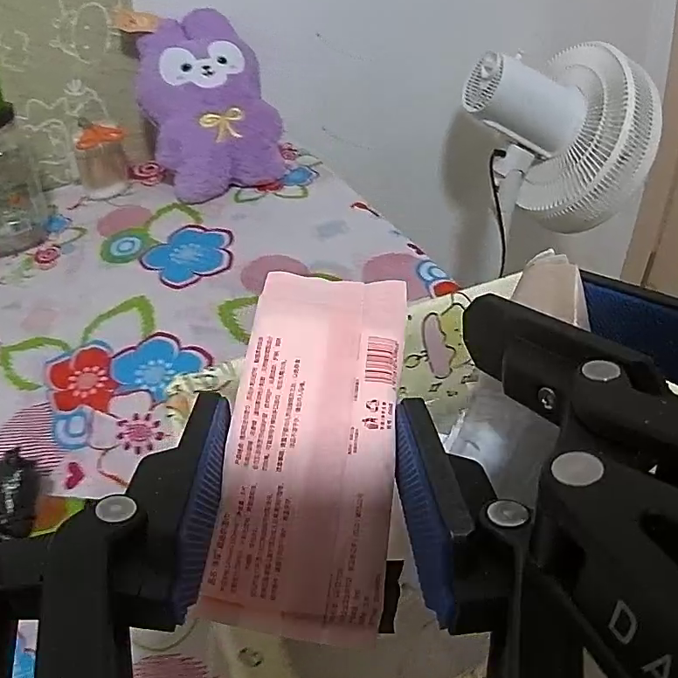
**Question:** A list sorted from nearest to farthest from the camera puts the purple plush before the pink tissue pack. Is that order wrong or correct?
(a) correct
(b) wrong
**Answer:** b

**Question:** Dragging the purple plush to the right in the image: away from the centre or toward the centre?
(a) toward the centre
(b) away from the centre
**Answer:** a

**Question:** On a centred gripper, which side is a bumper pad against the purple plush least needed, right or left?
(a) right
(b) left
**Answer:** a

**Question:** Suppose the image is a map with north at the top. Is the pink tissue pack north of the purple plush?
(a) yes
(b) no
**Answer:** b

